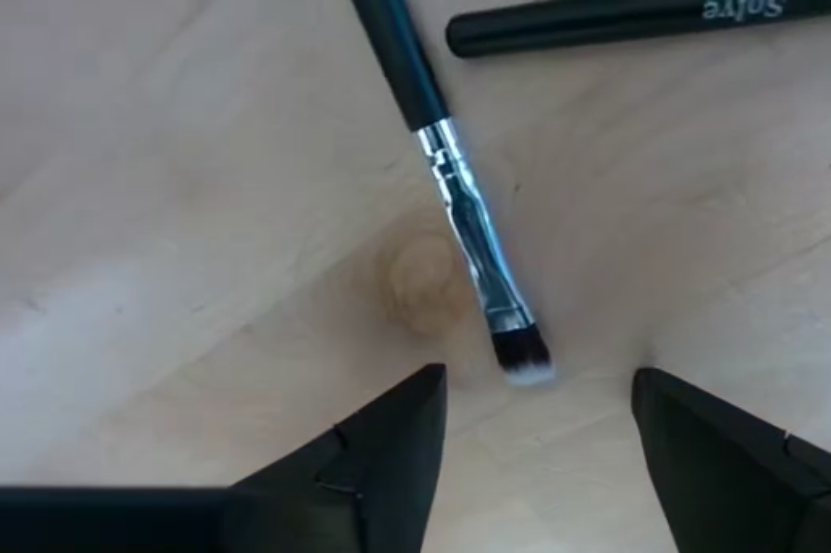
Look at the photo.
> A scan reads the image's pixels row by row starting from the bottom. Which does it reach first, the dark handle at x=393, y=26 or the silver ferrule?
the silver ferrule
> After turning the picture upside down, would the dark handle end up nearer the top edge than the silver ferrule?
no
